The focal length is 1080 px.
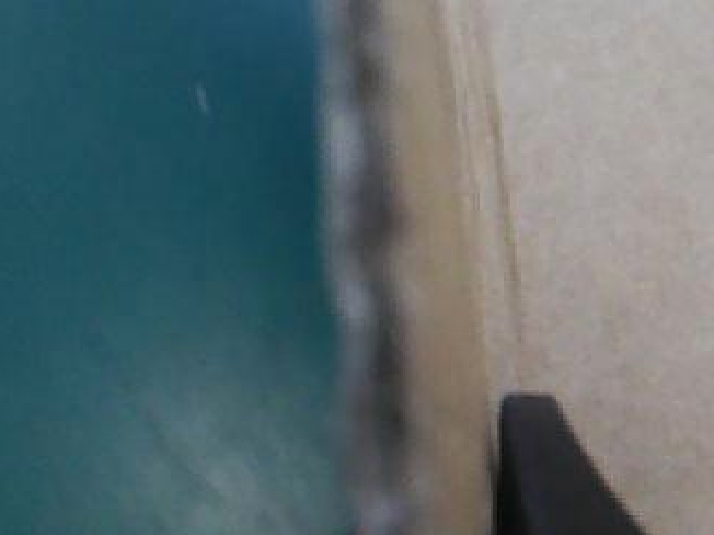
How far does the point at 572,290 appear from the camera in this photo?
192 millimetres

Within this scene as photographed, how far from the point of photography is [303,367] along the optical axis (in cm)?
20.1

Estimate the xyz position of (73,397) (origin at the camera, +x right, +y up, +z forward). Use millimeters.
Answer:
(-51, -23, 208)

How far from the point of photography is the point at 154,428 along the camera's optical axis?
20.7 cm

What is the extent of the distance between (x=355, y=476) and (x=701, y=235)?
3.04 inches

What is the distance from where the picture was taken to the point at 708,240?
18.7 cm

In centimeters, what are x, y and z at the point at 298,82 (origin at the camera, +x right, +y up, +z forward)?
(-1.0, 3.3, 19.2)

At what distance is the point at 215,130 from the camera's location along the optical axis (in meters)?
0.20

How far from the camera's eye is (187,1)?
0.627ft

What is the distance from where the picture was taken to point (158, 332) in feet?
0.67

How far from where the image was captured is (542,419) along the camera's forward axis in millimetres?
108

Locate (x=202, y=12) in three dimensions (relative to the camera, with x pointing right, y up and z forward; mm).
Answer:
(-27, 45, 191)

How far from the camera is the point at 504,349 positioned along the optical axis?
19.6 cm

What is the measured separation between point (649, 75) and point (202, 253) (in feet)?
0.28

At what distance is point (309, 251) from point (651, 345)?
0.210 ft

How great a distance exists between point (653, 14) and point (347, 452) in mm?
97

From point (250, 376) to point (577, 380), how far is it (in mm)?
59

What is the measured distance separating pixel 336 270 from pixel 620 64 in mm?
63
